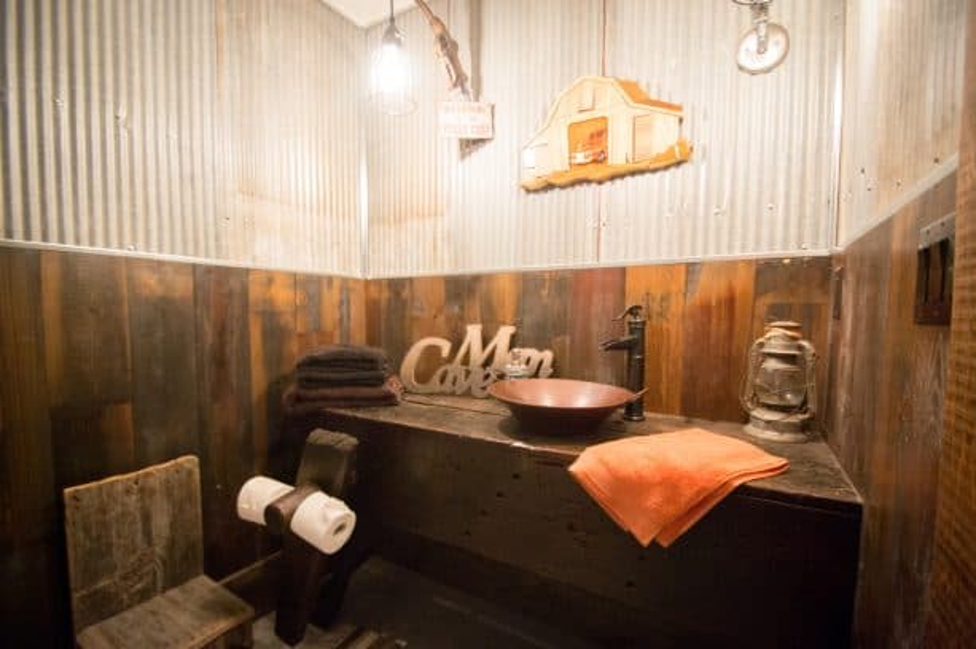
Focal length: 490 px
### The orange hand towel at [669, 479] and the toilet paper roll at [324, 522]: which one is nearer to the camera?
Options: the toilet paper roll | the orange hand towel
the orange hand towel

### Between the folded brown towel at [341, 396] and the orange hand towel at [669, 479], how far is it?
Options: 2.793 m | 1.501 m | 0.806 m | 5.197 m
0.806 m

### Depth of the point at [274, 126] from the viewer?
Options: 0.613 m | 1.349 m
1.349 m

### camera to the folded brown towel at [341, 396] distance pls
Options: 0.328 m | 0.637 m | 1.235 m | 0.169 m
1.235 m

